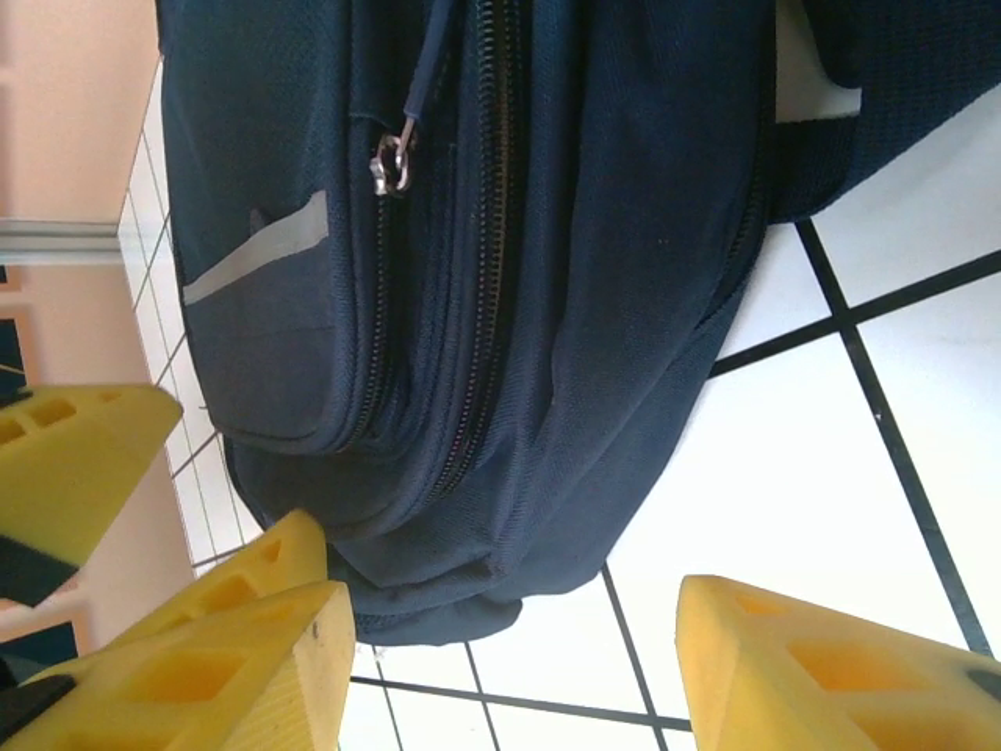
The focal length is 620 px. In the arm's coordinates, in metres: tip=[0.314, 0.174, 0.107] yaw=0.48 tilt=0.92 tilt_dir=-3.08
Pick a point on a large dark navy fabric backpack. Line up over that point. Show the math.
Large dark navy fabric backpack: pixel (471, 222)
Going straight down, the gripper lands at: (802, 481)
Error right in the image ~ -0.037 m
Error up in the image ~ 0.062 m
Image right, in the arm's axes = (cos(yaw), sin(yaw)) = (cos(0.48), sin(0.48)) = (0.887, 0.462)
Image up, in the arm's axes = (-sin(yaw), cos(yaw)) = (-0.462, 0.887)
Move = error right * image right + error up * image up = -0.037 * (0.887, 0.462) + 0.062 * (-0.462, 0.887) = (-0.061, 0.038) m
Goal = tip + move = (0.314, 0.174) + (-0.061, 0.038) = (0.253, 0.212) m
Distance to move = sqrt((-0.061)**2 + 0.038**2) = 0.072 m
Lined up already (within 0.02 m)? 0.072 >= 0.02, so no
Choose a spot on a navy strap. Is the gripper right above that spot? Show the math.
Navy strap: pixel (923, 58)
Going straight down, the gripper lands at: (802, 481)
Error right in the image ~ 0.026 m
Error up in the image ~ 0.088 m
Image right, in the arm's axes = (cos(yaw), sin(yaw)) = (cos(0.48), sin(0.48)) = (0.887, 0.462)
Image up, in the arm's axes = (-sin(yaw), cos(yaw)) = (-0.462, 0.887)
Move = error right * image right + error up * image up = 0.026 * (0.887, 0.462) + 0.088 * (-0.462, 0.887) = (-0.018, 0.090) m
Goal = tip + move = (0.314, 0.174) + (-0.018, 0.090) = (0.296, 0.264) m
Distance to move = sqrt((-0.018)**2 + 0.090**2) = 0.092 m
Lined up (within 0.02 m)? 0.092 >= 0.02, so no
